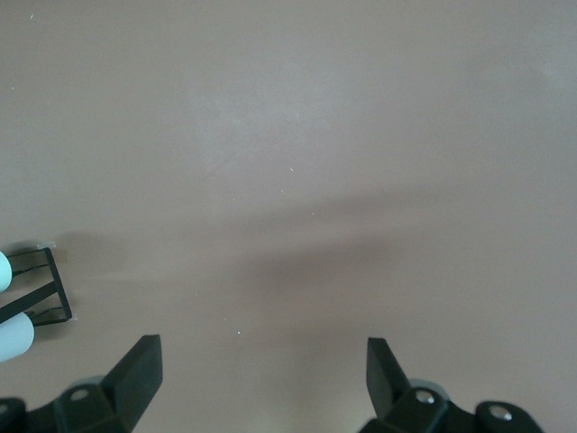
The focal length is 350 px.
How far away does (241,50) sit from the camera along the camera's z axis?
1.727ft

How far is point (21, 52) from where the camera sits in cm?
52.8

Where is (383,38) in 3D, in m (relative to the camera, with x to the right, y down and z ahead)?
(0.140, -0.271, 0.523)

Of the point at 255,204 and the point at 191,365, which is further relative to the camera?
the point at 191,365

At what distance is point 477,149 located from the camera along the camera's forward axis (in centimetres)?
55.2

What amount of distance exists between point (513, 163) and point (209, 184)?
49.0 cm

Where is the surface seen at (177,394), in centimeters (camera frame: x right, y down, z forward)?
(-20.9, 32.4, 63.5)

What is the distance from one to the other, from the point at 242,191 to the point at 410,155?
275mm

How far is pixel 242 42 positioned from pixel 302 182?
0.757 ft

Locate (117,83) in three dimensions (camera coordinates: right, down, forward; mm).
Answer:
(-268, -208, 536)

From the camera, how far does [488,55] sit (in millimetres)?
526

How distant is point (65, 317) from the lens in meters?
0.603

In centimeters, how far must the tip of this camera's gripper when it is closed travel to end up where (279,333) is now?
47.0

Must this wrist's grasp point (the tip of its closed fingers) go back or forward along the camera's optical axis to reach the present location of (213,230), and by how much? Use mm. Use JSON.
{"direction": "forward", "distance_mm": 414}

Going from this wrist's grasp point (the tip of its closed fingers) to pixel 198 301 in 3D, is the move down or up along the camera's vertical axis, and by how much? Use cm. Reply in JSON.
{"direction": "down", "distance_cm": 8.5}

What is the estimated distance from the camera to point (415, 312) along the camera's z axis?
0.603 meters

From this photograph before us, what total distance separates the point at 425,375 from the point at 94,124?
707mm

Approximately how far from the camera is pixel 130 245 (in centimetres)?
58.3

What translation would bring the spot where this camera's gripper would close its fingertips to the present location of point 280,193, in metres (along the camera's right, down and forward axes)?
(-0.005, -0.099, 0.403)

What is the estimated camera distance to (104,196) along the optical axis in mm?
568

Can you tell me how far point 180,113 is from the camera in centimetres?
54.4

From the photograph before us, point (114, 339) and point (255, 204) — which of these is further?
point (114, 339)

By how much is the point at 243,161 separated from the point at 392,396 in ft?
1.575

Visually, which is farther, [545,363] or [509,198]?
[545,363]

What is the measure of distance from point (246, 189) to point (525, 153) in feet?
1.477
